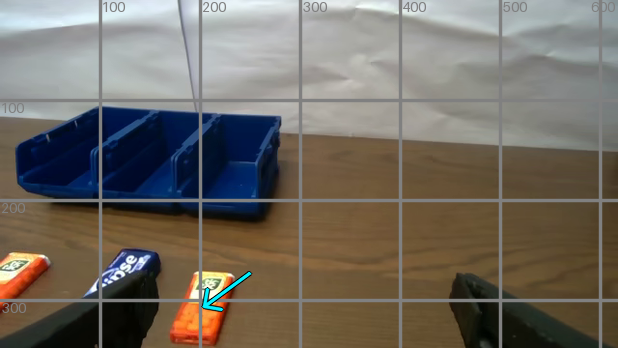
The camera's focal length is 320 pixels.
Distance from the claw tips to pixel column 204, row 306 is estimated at 20.2 centimeters.
